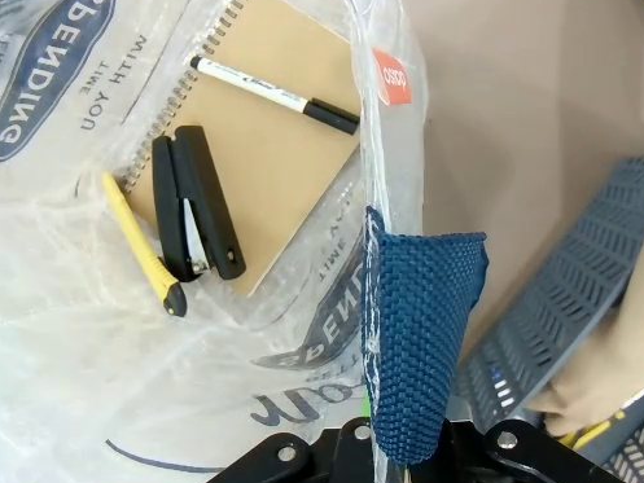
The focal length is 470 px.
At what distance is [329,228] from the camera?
365 mm

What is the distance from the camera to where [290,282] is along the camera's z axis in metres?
0.382

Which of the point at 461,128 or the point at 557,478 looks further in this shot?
the point at 461,128

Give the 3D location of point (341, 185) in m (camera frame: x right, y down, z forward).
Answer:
(0.015, -0.043, 0.355)

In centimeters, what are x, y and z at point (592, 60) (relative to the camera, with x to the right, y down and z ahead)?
(21.5, -14.9, 31.3)

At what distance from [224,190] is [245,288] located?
0.080 meters

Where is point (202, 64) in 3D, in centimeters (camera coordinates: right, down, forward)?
(-9.1, -13.5, 33.2)

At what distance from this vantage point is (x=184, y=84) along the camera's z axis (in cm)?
34.3

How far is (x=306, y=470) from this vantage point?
95 mm

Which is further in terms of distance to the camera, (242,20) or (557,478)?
(242,20)

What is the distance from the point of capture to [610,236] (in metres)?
0.267

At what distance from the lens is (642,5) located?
0.294 meters

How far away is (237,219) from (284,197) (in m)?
0.040

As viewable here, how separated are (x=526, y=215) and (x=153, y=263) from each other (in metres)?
0.293

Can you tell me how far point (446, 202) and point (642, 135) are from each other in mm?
183

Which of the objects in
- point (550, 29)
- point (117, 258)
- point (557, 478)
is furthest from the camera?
point (117, 258)

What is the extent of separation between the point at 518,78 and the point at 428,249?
12.15 inches

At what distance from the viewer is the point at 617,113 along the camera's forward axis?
32.0cm

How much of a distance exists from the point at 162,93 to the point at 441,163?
22.7 centimetres

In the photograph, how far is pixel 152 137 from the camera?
35.5cm

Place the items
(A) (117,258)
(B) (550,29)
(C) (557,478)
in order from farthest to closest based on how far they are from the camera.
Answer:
(A) (117,258) > (B) (550,29) > (C) (557,478)

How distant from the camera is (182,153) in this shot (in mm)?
334

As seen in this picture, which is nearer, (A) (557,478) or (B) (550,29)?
(A) (557,478)
